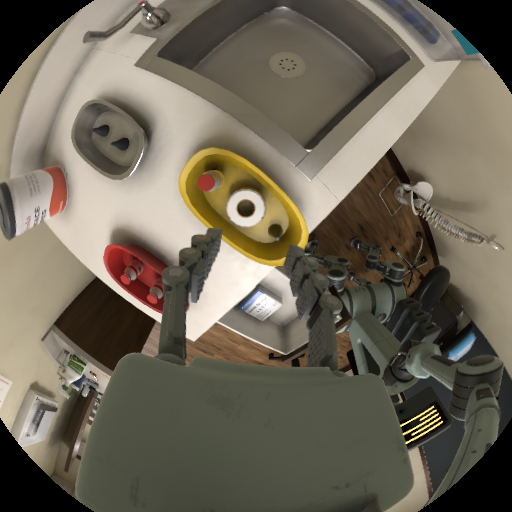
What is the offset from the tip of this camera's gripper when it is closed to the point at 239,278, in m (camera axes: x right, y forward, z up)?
(-0.028, 0.169, -0.039)

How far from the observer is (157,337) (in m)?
1.79

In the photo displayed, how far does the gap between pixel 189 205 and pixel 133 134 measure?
16.4cm

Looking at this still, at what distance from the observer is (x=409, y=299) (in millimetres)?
671

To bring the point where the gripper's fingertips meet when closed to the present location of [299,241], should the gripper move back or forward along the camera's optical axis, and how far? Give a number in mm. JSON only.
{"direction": "forward", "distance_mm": 96}

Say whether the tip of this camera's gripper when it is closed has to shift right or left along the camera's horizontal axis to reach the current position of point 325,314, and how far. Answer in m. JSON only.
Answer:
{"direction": "right", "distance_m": 0.038}

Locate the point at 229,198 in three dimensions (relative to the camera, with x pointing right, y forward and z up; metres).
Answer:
(-0.034, 0.227, 0.074)

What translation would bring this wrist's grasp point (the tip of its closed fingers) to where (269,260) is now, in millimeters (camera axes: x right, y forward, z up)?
(21, 110, -6)

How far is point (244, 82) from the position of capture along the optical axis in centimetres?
26.0

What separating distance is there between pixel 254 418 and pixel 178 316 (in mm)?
50

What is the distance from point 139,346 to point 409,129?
1.95m

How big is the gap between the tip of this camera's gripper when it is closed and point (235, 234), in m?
0.12

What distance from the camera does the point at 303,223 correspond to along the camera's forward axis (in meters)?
0.23

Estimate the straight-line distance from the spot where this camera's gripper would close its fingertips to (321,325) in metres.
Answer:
0.08

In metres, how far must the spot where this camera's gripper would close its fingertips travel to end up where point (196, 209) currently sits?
0.12

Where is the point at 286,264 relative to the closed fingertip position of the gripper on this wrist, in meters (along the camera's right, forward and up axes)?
(0.029, 0.013, -0.007)

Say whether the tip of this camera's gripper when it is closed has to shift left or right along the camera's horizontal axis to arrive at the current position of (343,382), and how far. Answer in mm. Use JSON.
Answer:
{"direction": "right", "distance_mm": 27}

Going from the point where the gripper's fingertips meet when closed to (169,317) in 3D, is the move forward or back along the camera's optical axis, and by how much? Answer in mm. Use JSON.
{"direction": "back", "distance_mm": 85}

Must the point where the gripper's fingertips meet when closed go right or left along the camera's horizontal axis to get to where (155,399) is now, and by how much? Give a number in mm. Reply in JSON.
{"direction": "left", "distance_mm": 20}

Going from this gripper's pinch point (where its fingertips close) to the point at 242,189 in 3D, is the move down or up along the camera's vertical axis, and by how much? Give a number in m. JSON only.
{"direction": "up", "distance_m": 0.085}
